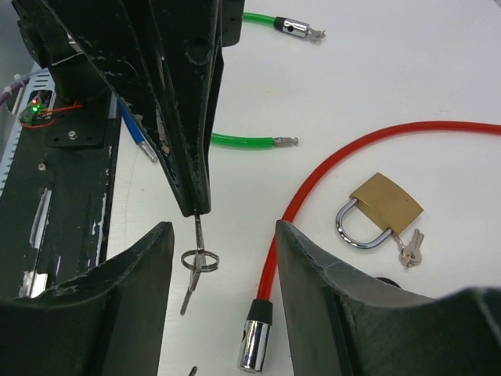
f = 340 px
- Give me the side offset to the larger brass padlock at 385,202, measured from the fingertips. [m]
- right: 0.179 metres
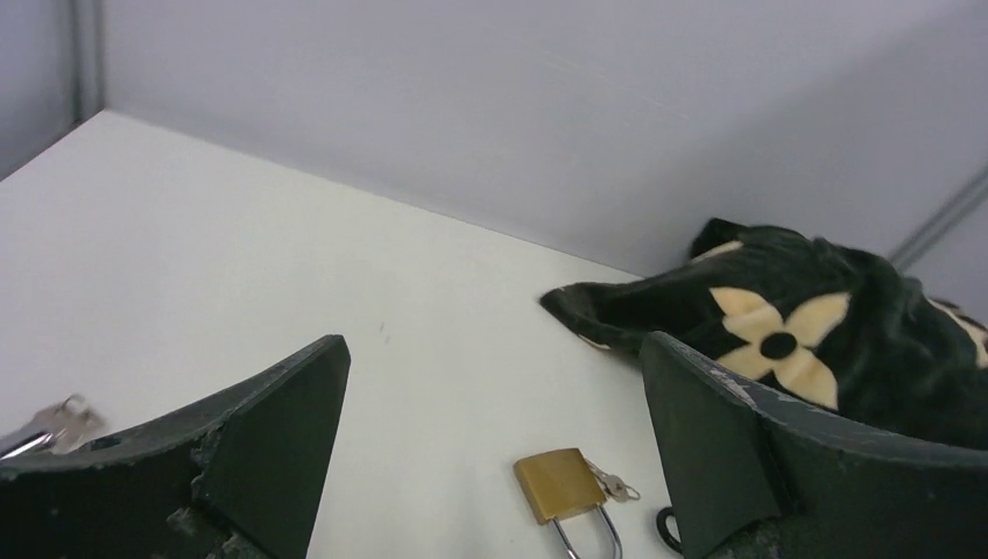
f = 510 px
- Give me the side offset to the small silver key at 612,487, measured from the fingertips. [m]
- right: 0.097 metres
